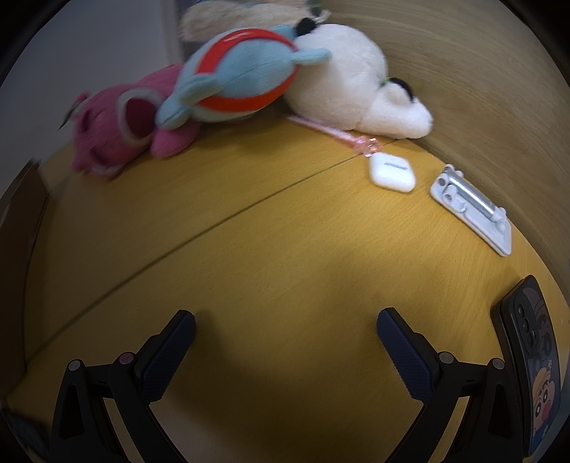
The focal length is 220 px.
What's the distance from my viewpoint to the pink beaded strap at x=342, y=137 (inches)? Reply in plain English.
It's 8.7 in away.
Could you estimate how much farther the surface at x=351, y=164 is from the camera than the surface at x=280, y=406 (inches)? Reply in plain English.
My estimate is 4.2 in.
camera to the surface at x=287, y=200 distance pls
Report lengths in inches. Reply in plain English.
That's 6.7 in.
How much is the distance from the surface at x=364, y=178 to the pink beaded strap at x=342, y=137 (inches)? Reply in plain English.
Estimated: 2.8 in.
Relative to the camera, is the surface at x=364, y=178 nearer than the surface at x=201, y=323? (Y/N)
N
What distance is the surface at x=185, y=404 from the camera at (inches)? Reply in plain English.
Its depth is about 3.5 in.
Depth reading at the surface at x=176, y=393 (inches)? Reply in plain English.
It's about 3.6 in away.
